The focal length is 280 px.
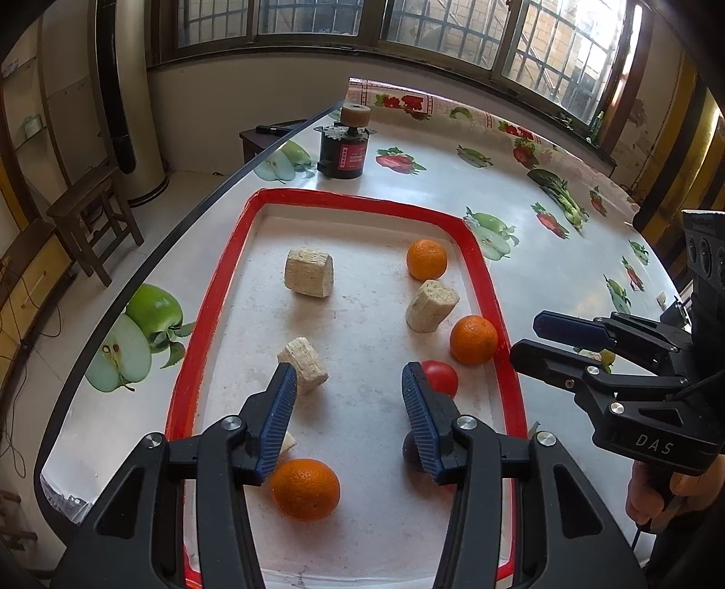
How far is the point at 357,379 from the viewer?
17.4 cm

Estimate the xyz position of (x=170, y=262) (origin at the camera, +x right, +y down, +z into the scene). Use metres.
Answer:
(-0.140, -0.028, 0.188)

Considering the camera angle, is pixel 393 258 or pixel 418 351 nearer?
pixel 418 351

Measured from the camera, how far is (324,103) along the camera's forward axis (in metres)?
1.145

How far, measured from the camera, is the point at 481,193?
0.360 m

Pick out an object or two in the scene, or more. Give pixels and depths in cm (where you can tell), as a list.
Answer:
- orange (474, 340): 17.3 cm
- dark plum (410, 451)
- red tomato (440, 376): 15.4 cm
- red-rimmed white tray (218, 290): 17.4 cm
- wooden stool (84, 191)

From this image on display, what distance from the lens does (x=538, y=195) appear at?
41.7 cm

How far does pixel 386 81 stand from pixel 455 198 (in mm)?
1086

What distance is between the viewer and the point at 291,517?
0.331 feet

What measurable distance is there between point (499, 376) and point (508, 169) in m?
0.480

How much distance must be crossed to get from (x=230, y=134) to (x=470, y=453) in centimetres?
181.0

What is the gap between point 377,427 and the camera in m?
0.157

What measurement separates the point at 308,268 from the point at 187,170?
2.052 m

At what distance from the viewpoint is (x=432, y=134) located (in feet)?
1.590

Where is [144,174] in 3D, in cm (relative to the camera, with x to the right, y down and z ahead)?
(-129.8, -78.2, 130.4)

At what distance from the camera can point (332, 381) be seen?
171mm

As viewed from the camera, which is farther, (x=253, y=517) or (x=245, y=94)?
(x=245, y=94)

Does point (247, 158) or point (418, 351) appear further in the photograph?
point (247, 158)
